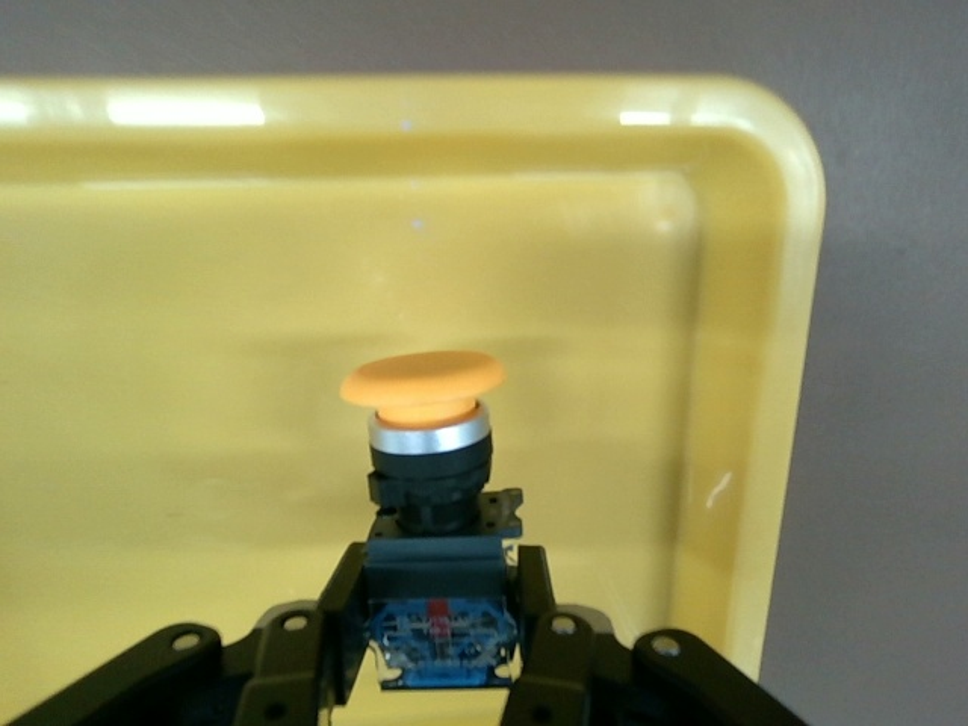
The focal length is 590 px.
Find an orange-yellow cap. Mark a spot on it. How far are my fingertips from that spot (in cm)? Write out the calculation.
Where the fingertips would meet: at (449, 578), depth ~ 16.4 cm
Orange-yellow cap: at (418, 389), depth ~ 13.6 cm
Forward = object depth - fingertip depth = 13.6 - 16.4 = -2.8 cm
Right of the fingertips ~ -0.5 cm
Down from the fingertips ~ -5.4 cm
Distance = sqrt(forward**2 + right**2 + down**2) = sqrt((-2.8)**2 + (-0.5)**2 + (-5.4)**2) = 6.1 cm
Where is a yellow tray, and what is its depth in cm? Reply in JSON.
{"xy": [220, 242], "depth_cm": 18.9}
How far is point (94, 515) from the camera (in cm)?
21.1
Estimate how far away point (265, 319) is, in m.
0.197
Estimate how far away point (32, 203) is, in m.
0.180
